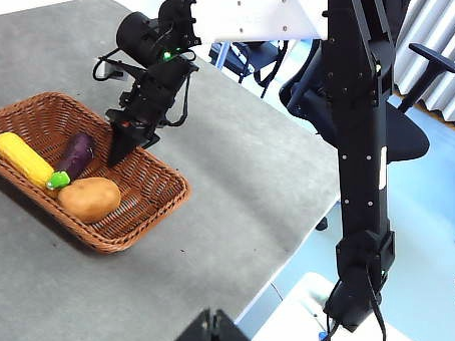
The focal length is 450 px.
How far into the scene is the potato near (89,198), counting from the camera?
24.4 in

Determine the physical width of the potato near (89,198).
3.1 in

camera to the yellow vegetable near (7,144) distance pls
25.1 in

how far away is the basket near (45,119) from the camera in this shot
28.7 in

